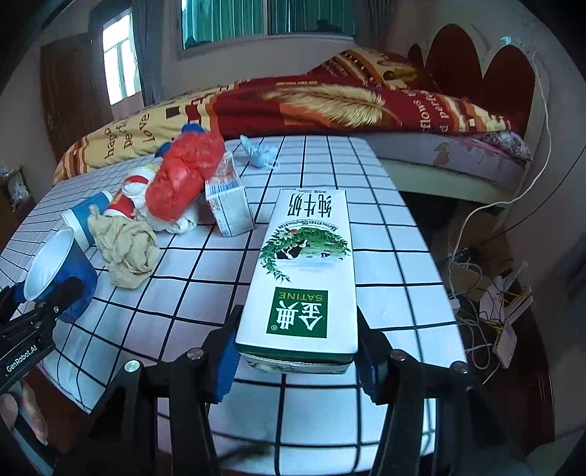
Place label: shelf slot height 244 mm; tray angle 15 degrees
hey which is further back, the spot at pixel column 125, row 249 or the crumpled pale wrapper at pixel column 260, row 152 The crumpled pale wrapper
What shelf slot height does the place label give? 244 mm
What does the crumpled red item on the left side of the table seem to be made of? It seems to be made of thin plastic.
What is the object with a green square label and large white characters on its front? A tea box or tin
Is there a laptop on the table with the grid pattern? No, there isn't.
I need to know: is the surface at column 303, row 155 over 80 cm from the camera? No
